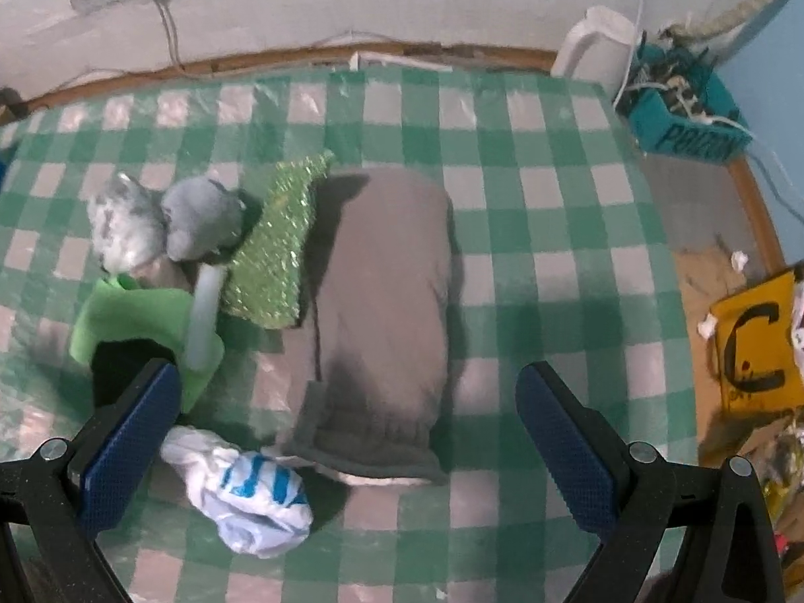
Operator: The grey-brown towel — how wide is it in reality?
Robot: Somewhere near 0.077m.
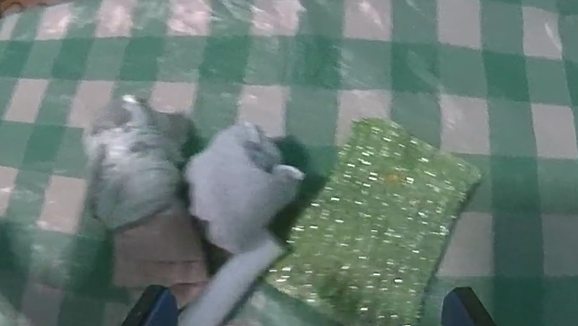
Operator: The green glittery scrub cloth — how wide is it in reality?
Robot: Somewhere near 0.071m.
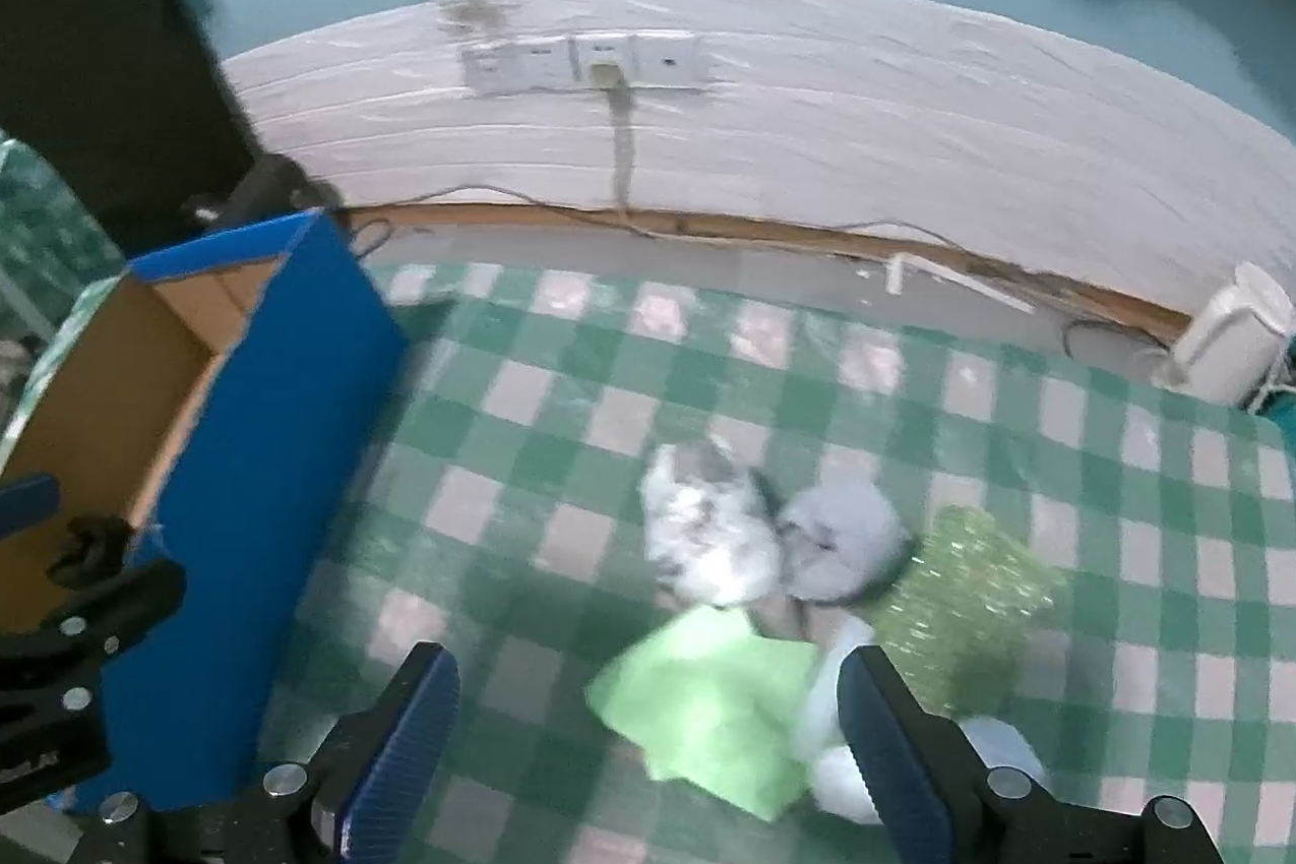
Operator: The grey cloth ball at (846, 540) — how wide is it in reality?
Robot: Somewhere near 0.053m.
